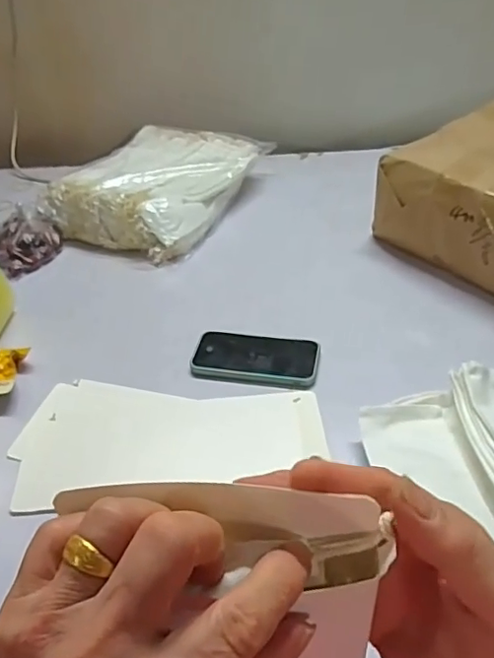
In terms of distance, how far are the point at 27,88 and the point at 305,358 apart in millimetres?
966

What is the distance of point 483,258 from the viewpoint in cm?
74.7

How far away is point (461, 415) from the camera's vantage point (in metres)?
0.57

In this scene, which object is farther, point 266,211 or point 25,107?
point 25,107

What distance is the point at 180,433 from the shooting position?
62.9cm

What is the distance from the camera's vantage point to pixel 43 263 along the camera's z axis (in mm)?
921

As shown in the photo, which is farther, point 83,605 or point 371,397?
point 371,397

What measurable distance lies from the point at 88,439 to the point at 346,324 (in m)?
0.41

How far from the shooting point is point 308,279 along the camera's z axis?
0.88 meters

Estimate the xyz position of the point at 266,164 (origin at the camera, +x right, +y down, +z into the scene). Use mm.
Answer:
(38, -333, 1154)

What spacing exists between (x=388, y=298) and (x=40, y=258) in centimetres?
57.2

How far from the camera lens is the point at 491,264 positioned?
0.74 meters

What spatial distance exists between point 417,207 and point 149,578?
2.461 ft

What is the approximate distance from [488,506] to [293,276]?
0.48 metres

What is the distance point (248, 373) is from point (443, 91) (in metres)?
1.27

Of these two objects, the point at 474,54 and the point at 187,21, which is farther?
the point at 474,54

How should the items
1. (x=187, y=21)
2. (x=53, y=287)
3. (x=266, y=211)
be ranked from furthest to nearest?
(x=187, y=21) → (x=266, y=211) → (x=53, y=287)

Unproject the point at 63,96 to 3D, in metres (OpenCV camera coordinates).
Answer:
(-0.419, -0.525, 1.258)

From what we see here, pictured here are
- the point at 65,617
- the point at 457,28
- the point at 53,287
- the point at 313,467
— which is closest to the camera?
the point at 65,617

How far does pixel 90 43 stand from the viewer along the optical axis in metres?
1.21

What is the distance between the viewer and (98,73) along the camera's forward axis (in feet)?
4.08

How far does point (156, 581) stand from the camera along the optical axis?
0.520ft

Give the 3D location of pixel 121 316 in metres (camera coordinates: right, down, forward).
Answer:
(-0.192, -0.017, 0.826)
